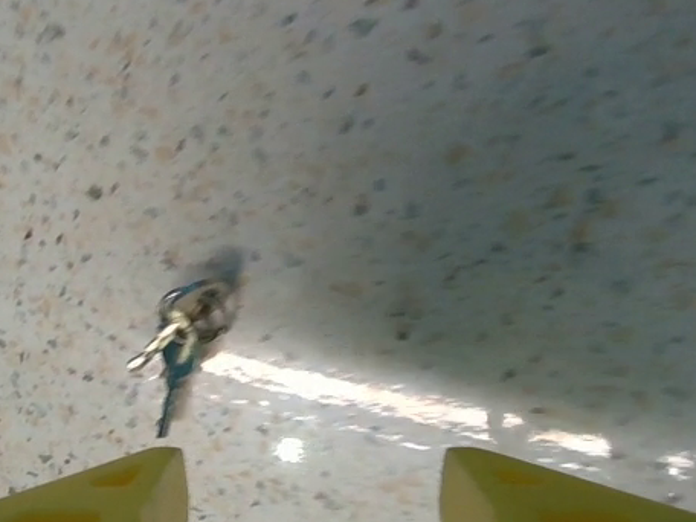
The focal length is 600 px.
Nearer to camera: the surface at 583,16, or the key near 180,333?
The surface at 583,16
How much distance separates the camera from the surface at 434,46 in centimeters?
11.1 cm
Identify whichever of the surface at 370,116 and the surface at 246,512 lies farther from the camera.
The surface at 246,512
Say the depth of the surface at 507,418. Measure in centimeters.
12.2 cm
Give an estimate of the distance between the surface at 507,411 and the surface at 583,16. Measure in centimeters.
7.5 cm
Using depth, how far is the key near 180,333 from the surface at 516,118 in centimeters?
8.4 cm
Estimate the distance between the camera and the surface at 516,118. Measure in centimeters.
11.0 cm
